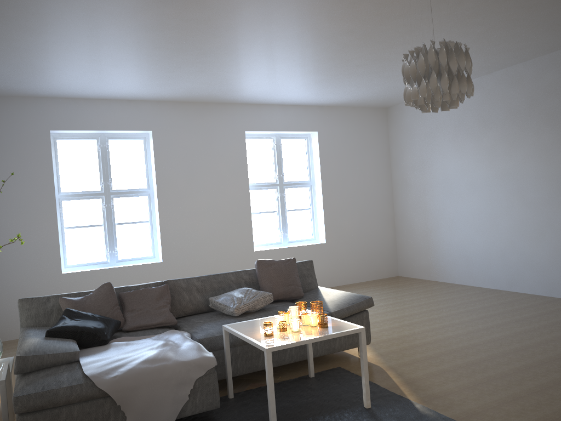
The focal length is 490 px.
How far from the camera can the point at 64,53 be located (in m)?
4.31

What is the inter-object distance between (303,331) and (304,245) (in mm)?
4315

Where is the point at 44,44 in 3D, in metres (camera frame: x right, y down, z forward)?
(-1.97, -1.45, 4.06)

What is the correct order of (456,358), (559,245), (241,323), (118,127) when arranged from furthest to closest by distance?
1. (118,127)
2. (559,245)
3. (456,358)
4. (241,323)

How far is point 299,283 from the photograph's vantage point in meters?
4.45

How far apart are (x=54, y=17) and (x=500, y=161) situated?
17.1 ft

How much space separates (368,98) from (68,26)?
4.51 meters

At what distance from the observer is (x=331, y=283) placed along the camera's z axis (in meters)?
7.50

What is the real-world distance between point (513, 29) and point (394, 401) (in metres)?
3.61

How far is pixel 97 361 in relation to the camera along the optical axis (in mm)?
2855

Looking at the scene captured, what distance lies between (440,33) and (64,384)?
4.20 m

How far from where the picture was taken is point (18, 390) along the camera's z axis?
8.35 feet

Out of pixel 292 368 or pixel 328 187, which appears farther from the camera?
pixel 328 187

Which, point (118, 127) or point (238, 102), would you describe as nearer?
point (118, 127)

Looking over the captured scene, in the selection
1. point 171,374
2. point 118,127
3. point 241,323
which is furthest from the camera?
point 118,127

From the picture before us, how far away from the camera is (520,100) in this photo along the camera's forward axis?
5860mm

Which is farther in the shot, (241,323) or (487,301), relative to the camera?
(487,301)

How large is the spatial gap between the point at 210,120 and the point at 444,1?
3.65m

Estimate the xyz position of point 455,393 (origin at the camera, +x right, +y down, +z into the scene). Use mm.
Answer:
(1128, 1128, 3131)

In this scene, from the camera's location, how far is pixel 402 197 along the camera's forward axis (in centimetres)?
786

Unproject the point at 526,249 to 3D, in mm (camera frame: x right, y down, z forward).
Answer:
(3008, 378, 5934)

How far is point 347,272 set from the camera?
764cm

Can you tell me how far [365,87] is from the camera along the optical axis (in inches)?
254
